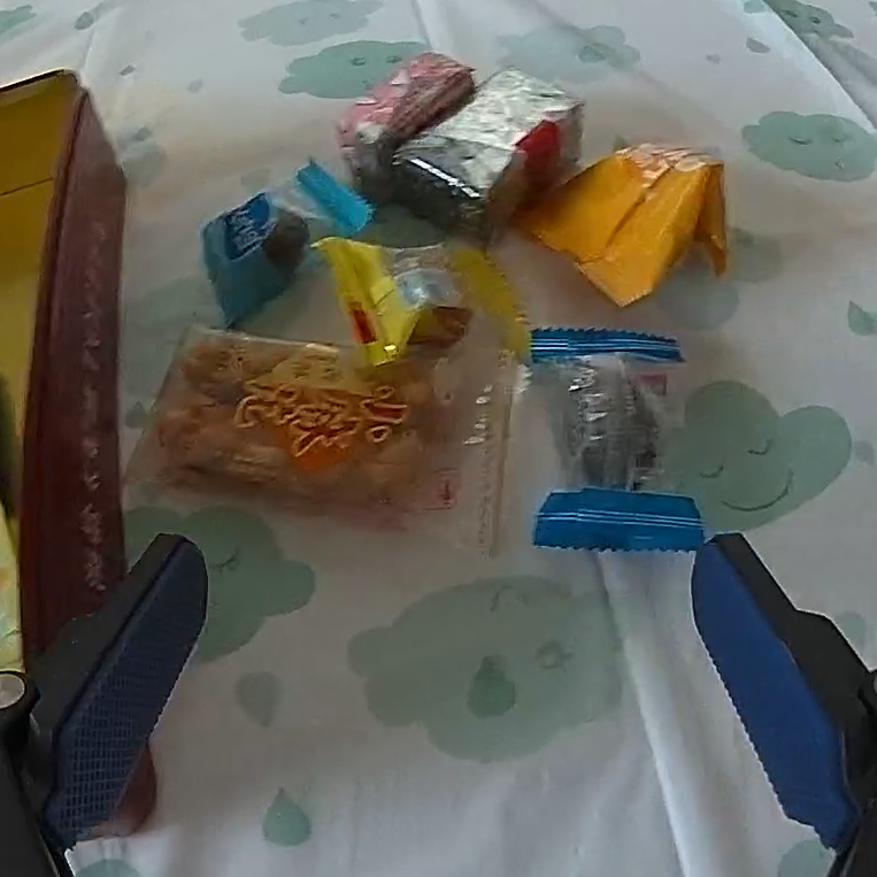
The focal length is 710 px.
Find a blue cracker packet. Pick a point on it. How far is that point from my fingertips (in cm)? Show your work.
Where the fingertips would meet: pixel (451, 537), depth ≈ 13.1 cm
Blue cracker packet: pixel (256, 248), depth ≈ 19.6 cm
Ahead = object depth - fingertip depth = 19.6 - 13.1 = 6.5 cm
Right of the fingertips ≈ -5.6 cm
Down from the fingertips ≈ -6.5 cm
Total distance = √(ahead² + right² + down²) = √(6.5² + (-5.6)² + (-6.5)²) = 10.8 cm
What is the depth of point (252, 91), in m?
0.274
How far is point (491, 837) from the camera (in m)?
0.132
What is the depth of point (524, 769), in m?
0.141
